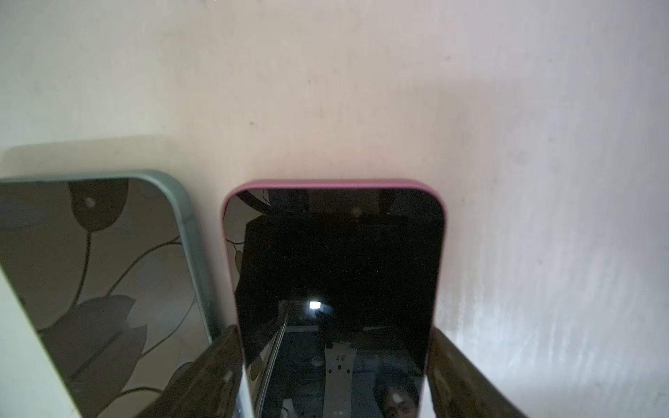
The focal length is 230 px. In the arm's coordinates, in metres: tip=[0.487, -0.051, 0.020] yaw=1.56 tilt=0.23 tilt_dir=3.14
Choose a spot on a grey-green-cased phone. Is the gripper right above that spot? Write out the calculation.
Grey-green-cased phone: pixel (100, 261)
Going straight down, the gripper lands at: (334, 339)
Error right in the picture ≈ -0.083 m
Error up in the picture ≈ 0.034 m
Picture right, in the arm's axes = (cos(yaw), sin(yaw)) = (cos(1.56), sin(1.56)) = (0.011, 1.000)
Picture up, in the arm's axes = (-sin(yaw), cos(yaw)) = (-1.000, 0.011)
Move = error right × picture right + error up × picture up = -0.083 × (0.011, 1.000) + 0.034 × (-1.000, 0.011) = (-0.035, -0.083) m
New position = tip + move = (0.487, -0.051) + (-0.035, -0.083) = (0.452, -0.134) m
Distance to move = √((-0.035)² + (-0.083)²) = 0.090 m
Lined up (within 0.02 m)? 0.090 ≥ 0.02, so no
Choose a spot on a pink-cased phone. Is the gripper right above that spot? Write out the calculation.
Pink-cased phone: pixel (337, 254)
Going straight down, the gripper lands at: (334, 339)
Error right in the picture ≈ 0.002 m
Error up in the picture ≈ 0.039 m
Picture right, in the arm's axes = (cos(yaw), sin(yaw)) = (cos(1.56), sin(1.56)) = (0.011, 1.000)
Picture up, in the arm's axes = (-sin(yaw), cos(yaw)) = (-1.000, 0.011)
Move = error right × picture right + error up × picture up = 0.002 × (0.011, 1.000) + 0.039 × (-1.000, 0.011) = (-0.039, 0.002) m
New position = tip + move = (0.487, -0.051) + (-0.039, 0.002) = (0.448, -0.049) m
Distance to move = √((-0.039)² + 0.002²) = 0.039 m
Lined up (within 0.02 m)? 0.039 ≥ 0.02, so no
